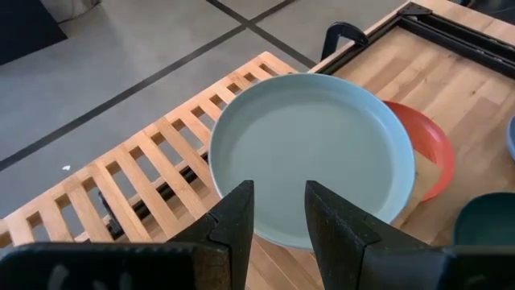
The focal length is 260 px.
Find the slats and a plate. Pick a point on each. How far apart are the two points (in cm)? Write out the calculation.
Slats: pixel (138, 177), depth ~ 26.0 cm
Plate: pixel (313, 157), depth ~ 25.7 cm
Gap in the image plane ~ 17.6 cm
Depth gap = 26.0 - 25.7 = 0.3 cm
Distance = sqrt(gap in the image plane**2 + depth gap**2) = sqrt(17.6**2 + 0.3**2) = 17.6 cm
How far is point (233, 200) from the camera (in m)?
0.083
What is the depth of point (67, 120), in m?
1.635
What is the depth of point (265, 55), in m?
0.351
